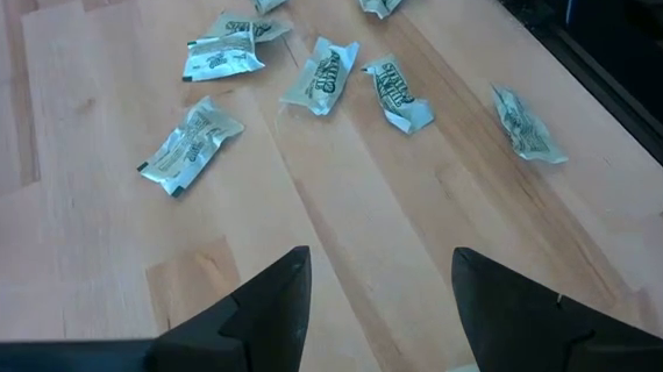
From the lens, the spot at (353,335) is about 6.7 inches away.
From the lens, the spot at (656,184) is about 7.6 inches away.
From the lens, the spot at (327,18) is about 10.5 inches away.
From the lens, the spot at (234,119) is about 9.1 inches away.
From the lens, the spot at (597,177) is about 7.7 inches away.
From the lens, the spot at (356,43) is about 9.5 inches away.
